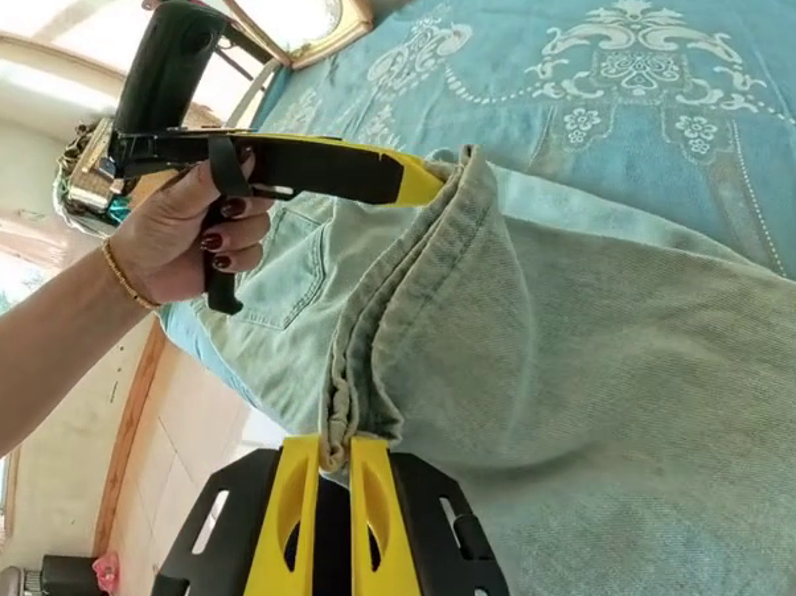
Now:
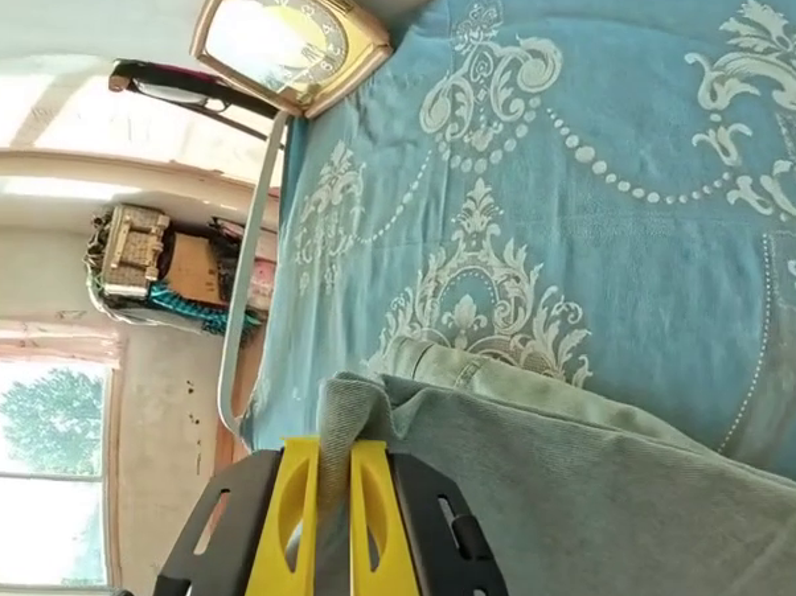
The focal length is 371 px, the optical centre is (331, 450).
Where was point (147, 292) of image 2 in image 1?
[107, 205]
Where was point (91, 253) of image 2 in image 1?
[67, 155]
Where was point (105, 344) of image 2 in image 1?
[52, 250]
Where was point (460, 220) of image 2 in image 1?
[366, 128]
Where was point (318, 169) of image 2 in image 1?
[286, 106]
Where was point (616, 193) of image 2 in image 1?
[464, 102]
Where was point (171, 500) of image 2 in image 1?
[79, 422]
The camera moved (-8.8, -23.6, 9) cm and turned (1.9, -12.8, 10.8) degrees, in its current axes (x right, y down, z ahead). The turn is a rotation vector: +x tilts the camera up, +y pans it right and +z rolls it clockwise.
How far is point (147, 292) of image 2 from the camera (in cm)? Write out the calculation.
Same point in image 1: (107, 205)
Lens distortion: too large to triangulate
Depth ~ 193.3 cm
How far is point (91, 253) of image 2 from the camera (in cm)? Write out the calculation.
Same point in image 1: (67, 155)
Lens distortion: too large to triangulate
Depth ~ 170.1 cm
